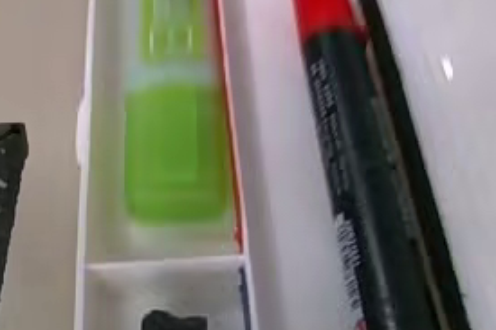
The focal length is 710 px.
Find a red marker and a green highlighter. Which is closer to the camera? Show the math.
Red marker: at (395, 325), depth ≈ 15.4 cm
Green highlighter: at (175, 109), depth ≈ 18.4 cm
Comparison: 15.4 < 18.4
Answer: red marker
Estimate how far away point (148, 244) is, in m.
0.18
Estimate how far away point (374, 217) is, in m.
0.17
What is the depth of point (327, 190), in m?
0.19
